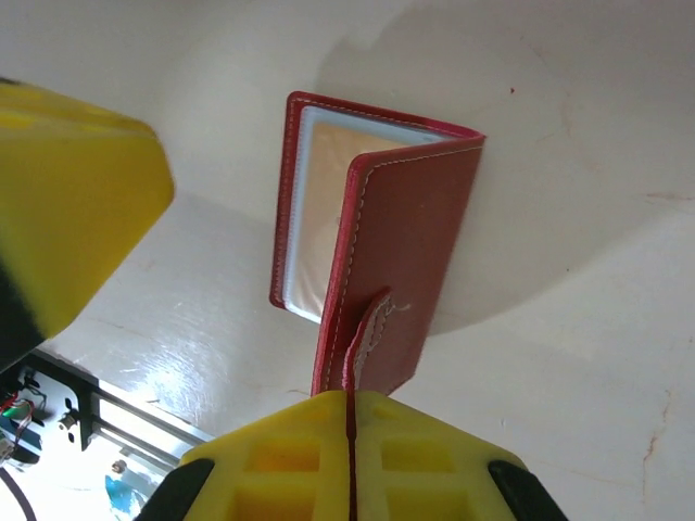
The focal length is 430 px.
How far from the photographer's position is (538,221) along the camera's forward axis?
0.163m

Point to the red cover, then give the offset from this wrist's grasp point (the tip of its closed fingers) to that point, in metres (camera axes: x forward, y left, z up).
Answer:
[406, 228], offset (0.032, -0.017, 0.043)

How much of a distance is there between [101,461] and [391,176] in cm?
35.2

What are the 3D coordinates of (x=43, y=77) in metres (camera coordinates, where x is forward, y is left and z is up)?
(0.222, 0.159, 0.096)

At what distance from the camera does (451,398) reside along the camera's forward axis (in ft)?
0.671

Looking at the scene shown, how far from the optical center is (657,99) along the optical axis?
138mm

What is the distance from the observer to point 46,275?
68 mm

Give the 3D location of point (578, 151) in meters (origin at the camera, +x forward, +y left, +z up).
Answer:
(0.151, -0.083, 0.039)

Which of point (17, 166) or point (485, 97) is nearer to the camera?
point (17, 166)

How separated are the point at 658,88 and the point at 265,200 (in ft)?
0.512

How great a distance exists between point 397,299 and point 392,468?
73mm

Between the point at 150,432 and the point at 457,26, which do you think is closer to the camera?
the point at 457,26

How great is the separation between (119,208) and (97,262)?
1.1cm

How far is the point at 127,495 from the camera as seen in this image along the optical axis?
329 mm

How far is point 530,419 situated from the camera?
194 millimetres

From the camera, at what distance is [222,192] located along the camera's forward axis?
209 millimetres

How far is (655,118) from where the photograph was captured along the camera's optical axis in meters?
0.140

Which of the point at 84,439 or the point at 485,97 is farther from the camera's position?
the point at 84,439
